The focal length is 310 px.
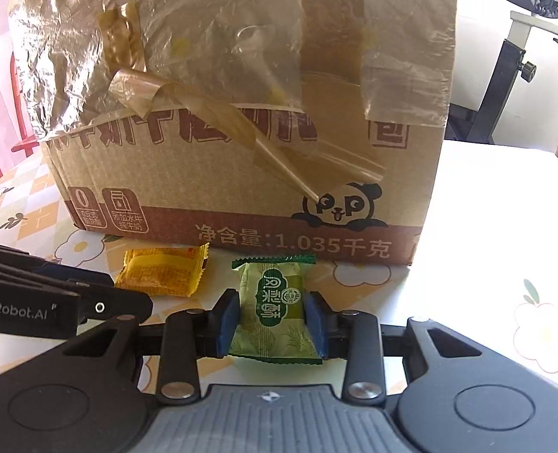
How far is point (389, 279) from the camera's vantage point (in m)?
0.193

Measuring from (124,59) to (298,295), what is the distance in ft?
0.500

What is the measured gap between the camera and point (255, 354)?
0.400ft

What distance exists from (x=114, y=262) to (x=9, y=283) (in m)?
0.147

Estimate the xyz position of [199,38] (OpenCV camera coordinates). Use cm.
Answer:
(-3.8, -9.0, 13.0)

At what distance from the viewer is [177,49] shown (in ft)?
0.443

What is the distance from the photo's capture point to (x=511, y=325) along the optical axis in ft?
0.492

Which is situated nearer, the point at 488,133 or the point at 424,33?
the point at 424,33

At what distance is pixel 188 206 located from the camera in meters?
0.202

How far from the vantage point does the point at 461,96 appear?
3.234 feet

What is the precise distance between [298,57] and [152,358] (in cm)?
16.8

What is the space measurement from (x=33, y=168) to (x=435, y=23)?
0.555 metres

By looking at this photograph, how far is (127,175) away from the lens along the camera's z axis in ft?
0.647

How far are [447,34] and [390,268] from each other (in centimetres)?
14.5

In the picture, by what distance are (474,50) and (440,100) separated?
3.588 ft

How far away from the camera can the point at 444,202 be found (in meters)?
0.254

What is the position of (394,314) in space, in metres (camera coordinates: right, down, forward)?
(0.068, 0.051, 0.173)

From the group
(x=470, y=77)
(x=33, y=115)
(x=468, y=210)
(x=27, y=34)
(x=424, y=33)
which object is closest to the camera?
(x=424, y=33)

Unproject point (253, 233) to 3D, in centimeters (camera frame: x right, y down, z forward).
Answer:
(-1.6, 0.4, 20.4)

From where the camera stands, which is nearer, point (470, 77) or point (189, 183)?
point (189, 183)

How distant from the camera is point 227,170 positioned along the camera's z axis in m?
0.178

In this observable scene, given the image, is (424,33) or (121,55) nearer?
(424,33)

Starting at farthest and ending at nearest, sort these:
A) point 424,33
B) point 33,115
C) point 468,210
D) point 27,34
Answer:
point 468,210, point 33,115, point 27,34, point 424,33
